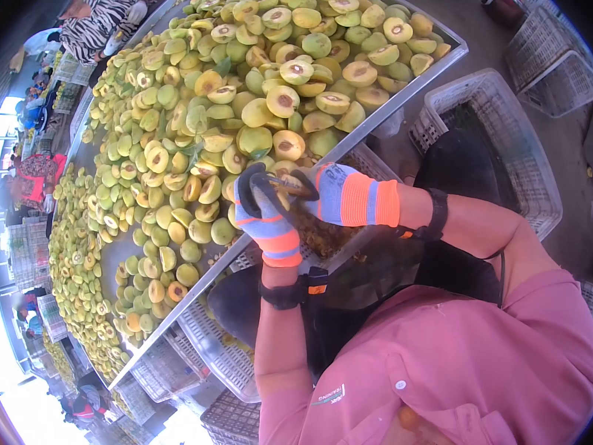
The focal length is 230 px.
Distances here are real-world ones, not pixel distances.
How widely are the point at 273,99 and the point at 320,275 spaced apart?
29.5 cm

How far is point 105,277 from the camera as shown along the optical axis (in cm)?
66.3

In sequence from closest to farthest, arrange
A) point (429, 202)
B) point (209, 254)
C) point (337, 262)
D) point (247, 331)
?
point (429, 202) → point (247, 331) → point (209, 254) → point (337, 262)

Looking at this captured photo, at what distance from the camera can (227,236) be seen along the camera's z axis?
45.9 centimetres

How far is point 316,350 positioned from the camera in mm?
373

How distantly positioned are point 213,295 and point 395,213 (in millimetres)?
330

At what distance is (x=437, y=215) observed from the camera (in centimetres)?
23.6

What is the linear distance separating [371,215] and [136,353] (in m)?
0.923

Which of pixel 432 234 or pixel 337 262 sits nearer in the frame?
pixel 432 234

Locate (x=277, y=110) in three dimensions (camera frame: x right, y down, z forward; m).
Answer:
(-0.032, -0.189, 0.351)

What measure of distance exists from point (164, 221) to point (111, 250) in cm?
40.1

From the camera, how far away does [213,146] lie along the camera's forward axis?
1.277ft

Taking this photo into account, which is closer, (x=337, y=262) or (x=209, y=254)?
(x=209, y=254)

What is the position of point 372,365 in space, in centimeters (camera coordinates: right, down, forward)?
(8.9, 16.6, 21.7)

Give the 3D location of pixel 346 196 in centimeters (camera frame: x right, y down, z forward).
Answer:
(5.8, -3.1, 26.2)

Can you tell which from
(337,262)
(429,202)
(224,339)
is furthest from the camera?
(224,339)

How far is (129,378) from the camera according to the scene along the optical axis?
126.7 cm

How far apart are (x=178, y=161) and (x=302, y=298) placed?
403 mm

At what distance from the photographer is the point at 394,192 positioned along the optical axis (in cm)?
25.0

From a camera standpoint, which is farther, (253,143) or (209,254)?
(209,254)

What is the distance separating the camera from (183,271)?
0.496 meters

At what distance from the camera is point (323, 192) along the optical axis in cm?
27.7

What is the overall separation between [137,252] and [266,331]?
59.0 cm
